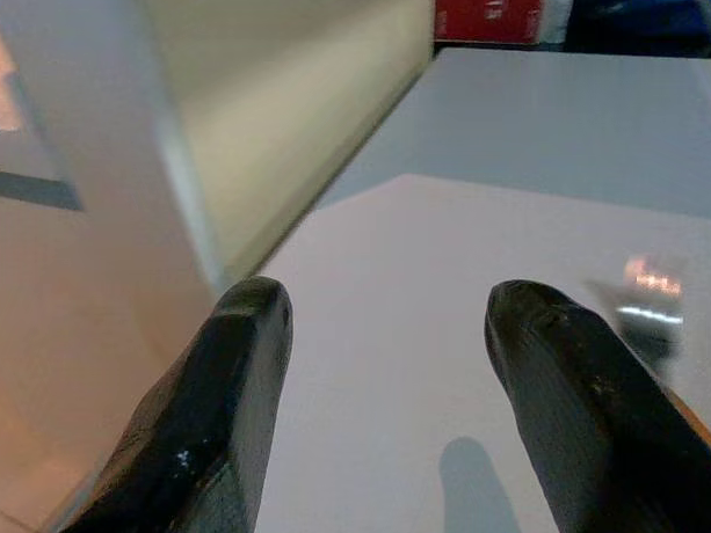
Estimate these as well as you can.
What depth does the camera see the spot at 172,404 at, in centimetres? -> 6.1 cm from the camera.
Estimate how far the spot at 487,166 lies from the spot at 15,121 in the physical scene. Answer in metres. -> Roughly 0.313 m in a straight line.
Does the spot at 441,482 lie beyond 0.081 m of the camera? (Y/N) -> Y
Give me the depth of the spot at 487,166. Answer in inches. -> It's roughly 14.3 in from the lens.
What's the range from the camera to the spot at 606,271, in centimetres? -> Its depth is about 25.4 cm.
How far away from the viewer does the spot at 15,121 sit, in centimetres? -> It's 26.9 cm away.
